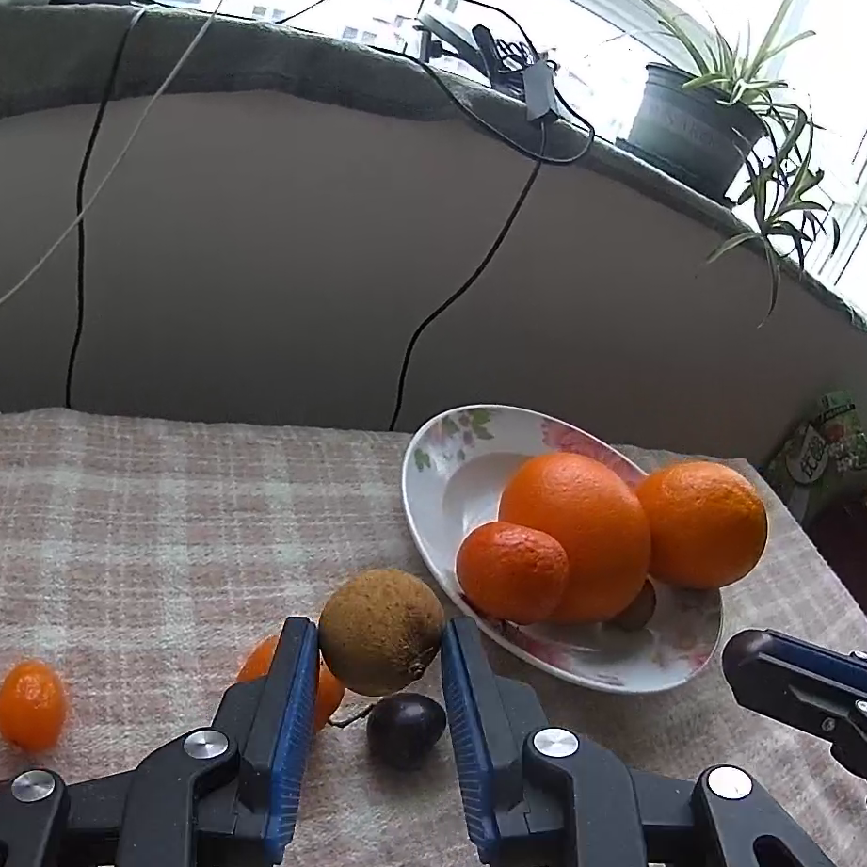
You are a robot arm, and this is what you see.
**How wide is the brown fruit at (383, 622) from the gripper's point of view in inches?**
1.1

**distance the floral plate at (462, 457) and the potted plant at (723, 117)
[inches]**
18.3

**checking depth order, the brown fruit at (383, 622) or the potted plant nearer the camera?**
brown fruit

